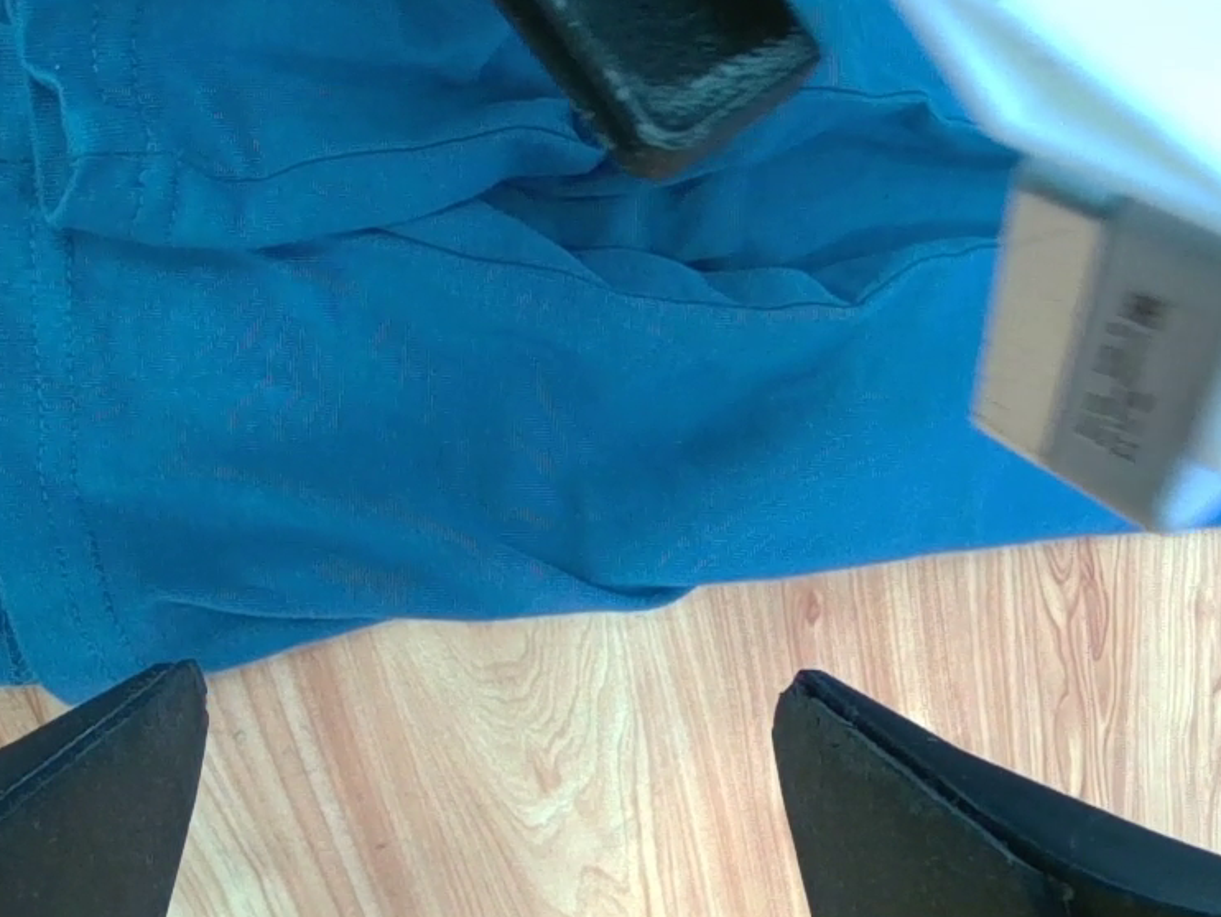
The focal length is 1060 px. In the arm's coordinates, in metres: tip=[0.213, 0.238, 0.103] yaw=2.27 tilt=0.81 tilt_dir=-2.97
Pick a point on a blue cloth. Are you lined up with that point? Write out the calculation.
Blue cloth: at (367, 369)
Where the gripper would land, going straight down: (313, 584)
Gap right in the picture ≈ 0.015 m
Gap up in the picture ≈ 0.042 m
Picture right, in the arm's axes = (cos(yaw), sin(yaw)) = (cos(2.27), sin(2.27)) = (-0.644, 0.765)
Picture up, in the arm's axes = (-sin(yaw), cos(yaw)) = (-0.765, -0.644)
Move = gap right × picture right + gap up × picture up = 0.015 × (-0.644, 0.765) + 0.042 × (-0.765, -0.644) = (-0.042, -0.016) m
Target = tip + move = (0.213, 0.238) + (-0.042, -0.016) = (0.171, 0.222) m
Distance to move = √((-0.042)² + (-0.016)²) = 0.045 m
Lined up (within 0.02 m)? 0.045 ≥ 0.02, so no
